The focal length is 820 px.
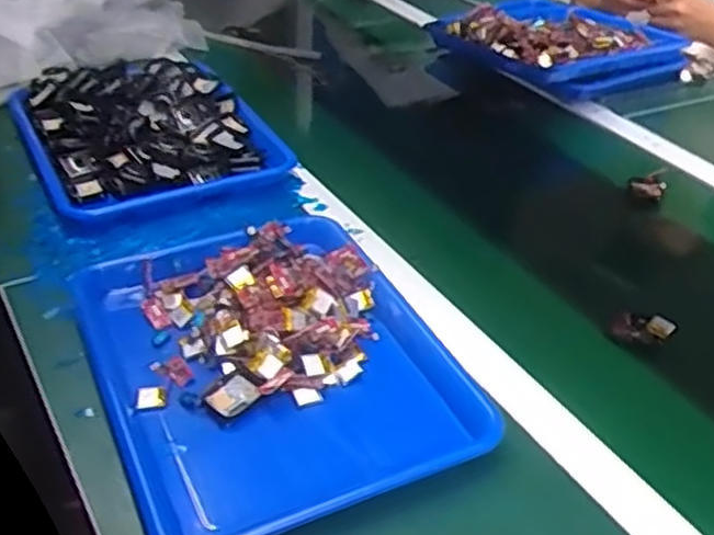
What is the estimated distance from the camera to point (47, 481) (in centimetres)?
80.2

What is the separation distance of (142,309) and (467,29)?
2.046 feet

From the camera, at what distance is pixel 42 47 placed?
0.999m

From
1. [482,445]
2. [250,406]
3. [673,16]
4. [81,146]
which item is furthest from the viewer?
[673,16]

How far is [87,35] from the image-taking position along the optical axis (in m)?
1.094

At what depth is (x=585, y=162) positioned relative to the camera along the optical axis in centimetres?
106.5

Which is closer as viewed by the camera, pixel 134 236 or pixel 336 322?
pixel 336 322

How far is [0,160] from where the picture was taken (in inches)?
36.77

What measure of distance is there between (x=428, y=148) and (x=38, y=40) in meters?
0.555

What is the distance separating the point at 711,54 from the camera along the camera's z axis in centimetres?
115.9

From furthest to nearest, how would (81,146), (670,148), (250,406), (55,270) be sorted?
1. (670,148)
2. (81,146)
3. (55,270)
4. (250,406)

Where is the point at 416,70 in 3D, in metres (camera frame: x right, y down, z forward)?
(0.110, -0.364, 1.513)

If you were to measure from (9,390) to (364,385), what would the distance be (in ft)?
1.194

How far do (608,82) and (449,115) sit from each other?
0.773 ft

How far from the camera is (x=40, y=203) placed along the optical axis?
2.719 ft

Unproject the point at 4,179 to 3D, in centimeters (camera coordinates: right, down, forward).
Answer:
(-36.5, -9.1, 87.1)

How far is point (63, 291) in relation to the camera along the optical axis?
2.369ft

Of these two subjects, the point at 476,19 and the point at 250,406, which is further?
the point at 476,19

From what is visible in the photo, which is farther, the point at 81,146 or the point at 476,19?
the point at 476,19

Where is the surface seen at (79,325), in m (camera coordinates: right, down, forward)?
(-0.231, 0.048, 0.695)

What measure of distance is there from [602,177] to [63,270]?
67.3 centimetres

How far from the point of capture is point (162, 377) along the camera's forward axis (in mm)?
630

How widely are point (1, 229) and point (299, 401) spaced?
15.09 inches
